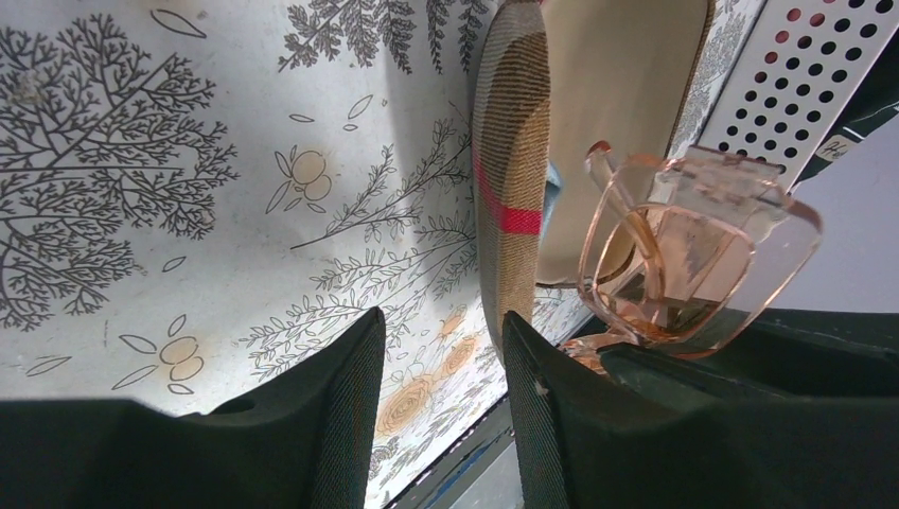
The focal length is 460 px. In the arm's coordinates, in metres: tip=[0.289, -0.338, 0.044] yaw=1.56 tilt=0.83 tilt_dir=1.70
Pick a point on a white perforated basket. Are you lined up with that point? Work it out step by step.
White perforated basket: pixel (815, 42)
Spot straight below the gripper: (375, 265)
Error right in the picture ≈ 0.369 m
Error up in the picture ≈ 0.003 m
Picture right, in the arm's axes = (cos(yaw), sin(yaw)) = (cos(1.56), sin(1.56)) = (0.011, 1.000)
Picture up, in the arm's axes = (-sin(yaw), cos(yaw)) = (-1.000, 0.011)
Move = error right × picture right + error up × picture up = 0.369 × (0.011, 1.000) + 0.003 × (-1.000, 0.011) = (0.001, 0.369) m
Target = tip + move = (0.289, -0.338) + (0.001, 0.369) = (0.290, 0.031) m
Distance to move = √(0.001² + 0.369²) = 0.369 m
Lined up (within 0.02 m)? 0.369 ≥ 0.02, so no
